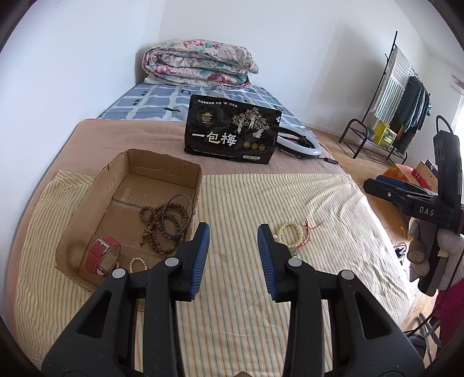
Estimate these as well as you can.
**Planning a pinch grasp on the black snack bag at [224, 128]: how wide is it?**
14.9 cm

